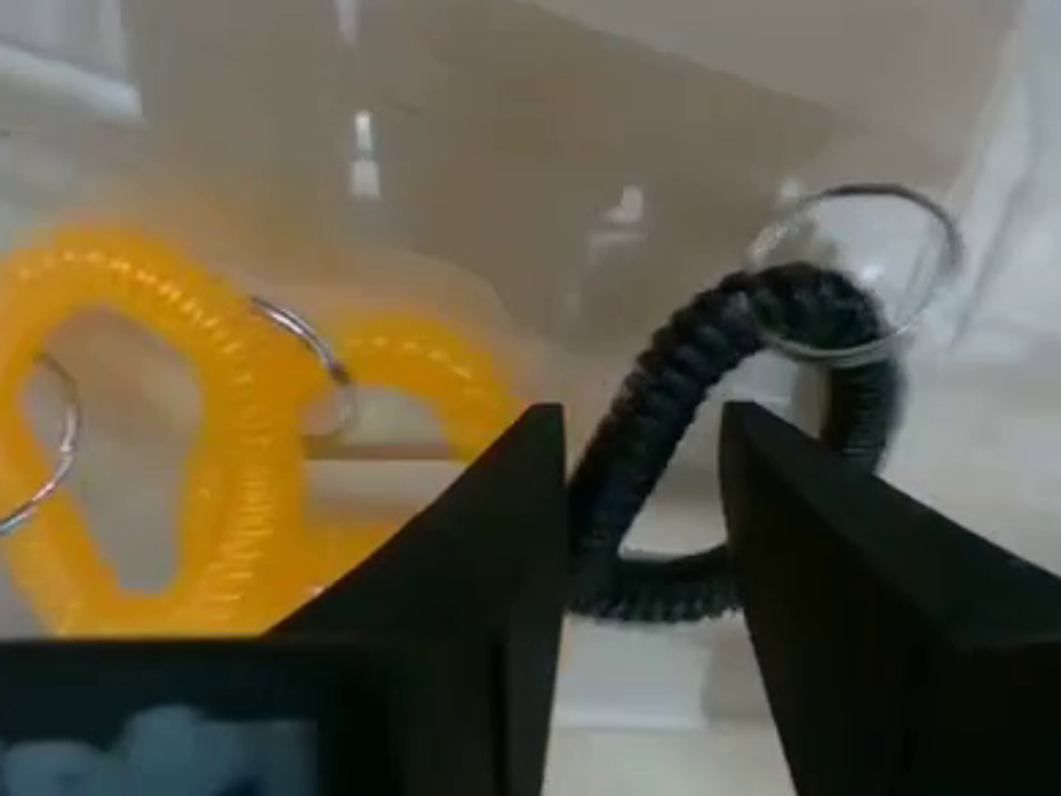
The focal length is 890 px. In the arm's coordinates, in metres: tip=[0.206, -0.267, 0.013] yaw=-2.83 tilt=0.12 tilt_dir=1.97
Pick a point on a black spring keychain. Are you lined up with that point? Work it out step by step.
Black spring keychain: at (794, 307)
Spot straight below the gripper: (655, 415)
Gap right in the image ≈ 0.019 m
Gap up in the image ≈ 0.011 m
Image right, in the arm's axes = (cos(yaw), sin(yaw)) = (cos(-2.83), sin(-2.83)) = (-0.952, -0.307)
Image up, in the arm's axes = (-sin(yaw), cos(yaw)) = (0.307, -0.952)
Move = gap right × image right + gap up × image up = 0.019 × (-0.952, -0.307) + 0.011 × (0.307, -0.952) = (-0.015, -0.016) m
Goal = tip + move = (0.206, -0.267) + (-0.015, -0.016) = (0.191, -0.283) m
Distance to move = √((-0.015)² + (-0.016)²) = 0.022 m
Lined up (within 0.02 m)? 0.022 ≥ 0.02, so no
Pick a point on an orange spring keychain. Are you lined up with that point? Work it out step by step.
Orange spring keychain: at (261, 553)
Spot straight below the gripper: (655, 415)
Gap right in the image ≈ -0.054 m
Gap up in the image ≈ -0.021 m
Image right, in the arm's axes = (cos(yaw), sin(yaw)) = (cos(-2.83), sin(-2.83)) = (-0.952, -0.307)
Image up, in the arm's axes = (-sin(yaw), cos(yaw)) = (0.307, -0.952)
Move = gap right × image right + gap up × image up = -0.054 × (-0.952, -0.307) + (-0.021) × (0.307, -0.952) = (0.045, 0.037) m
Goal = tip + move = (0.206, -0.267) + (0.045, 0.037) = (0.251, -0.230) m
Distance to move = √(0.045² + 0.037²) = 0.058 m
Lined up (within 0.02 m)? 0.058 ≥ 0.02, so no
